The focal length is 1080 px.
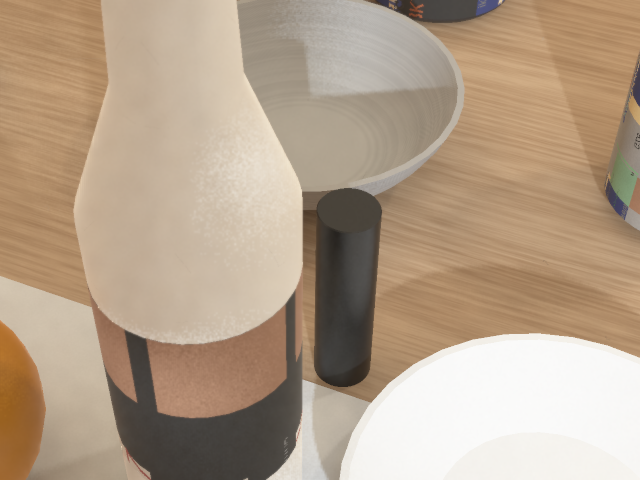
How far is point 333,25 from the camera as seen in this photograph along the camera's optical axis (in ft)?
1.745

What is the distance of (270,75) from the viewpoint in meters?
0.533

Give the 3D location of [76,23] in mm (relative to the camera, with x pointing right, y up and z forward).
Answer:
(-131, 117, 582)

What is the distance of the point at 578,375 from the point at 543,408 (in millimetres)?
18

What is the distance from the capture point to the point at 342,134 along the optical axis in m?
0.514

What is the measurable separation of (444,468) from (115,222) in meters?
0.175

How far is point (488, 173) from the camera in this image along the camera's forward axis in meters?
0.502

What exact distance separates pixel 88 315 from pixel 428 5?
0.843 ft

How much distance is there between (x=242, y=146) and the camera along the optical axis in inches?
10.10

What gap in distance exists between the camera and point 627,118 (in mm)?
452

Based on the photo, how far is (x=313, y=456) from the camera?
0.392 meters

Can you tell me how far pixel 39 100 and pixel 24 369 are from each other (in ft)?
0.722

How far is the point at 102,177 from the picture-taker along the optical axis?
26.1 centimetres

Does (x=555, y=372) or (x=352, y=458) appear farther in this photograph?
(x=555, y=372)

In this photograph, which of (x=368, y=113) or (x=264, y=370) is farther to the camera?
(x=368, y=113)

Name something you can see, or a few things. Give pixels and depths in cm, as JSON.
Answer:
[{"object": "cylinder", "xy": [345, 284], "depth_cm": 37.2}]

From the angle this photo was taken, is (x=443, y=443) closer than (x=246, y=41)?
Yes

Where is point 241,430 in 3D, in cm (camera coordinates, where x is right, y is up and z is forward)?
(-2.3, -5.5, 31.3)
